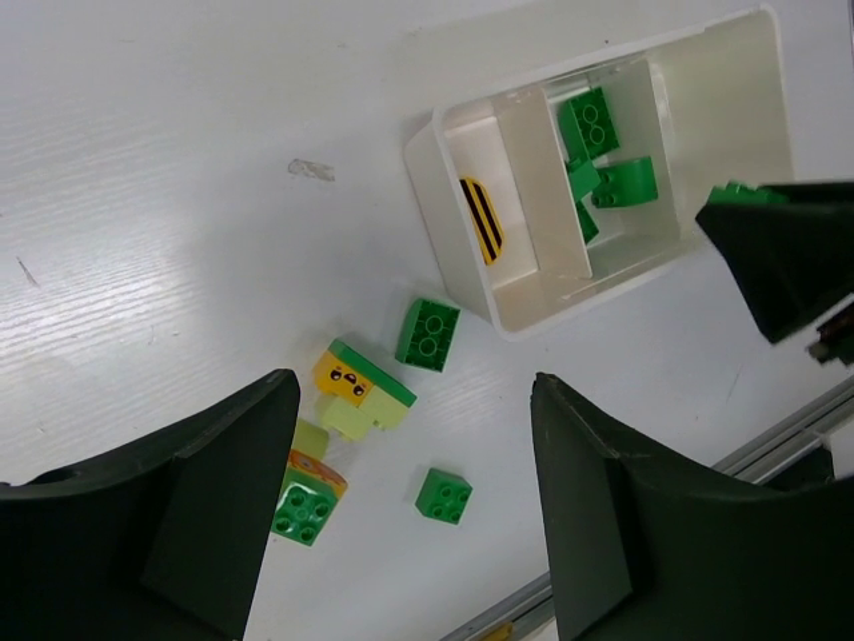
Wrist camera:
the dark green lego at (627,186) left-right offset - 6 inches to the right.
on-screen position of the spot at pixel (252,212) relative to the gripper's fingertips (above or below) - Above.
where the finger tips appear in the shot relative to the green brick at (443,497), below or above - Above.
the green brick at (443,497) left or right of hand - Right.
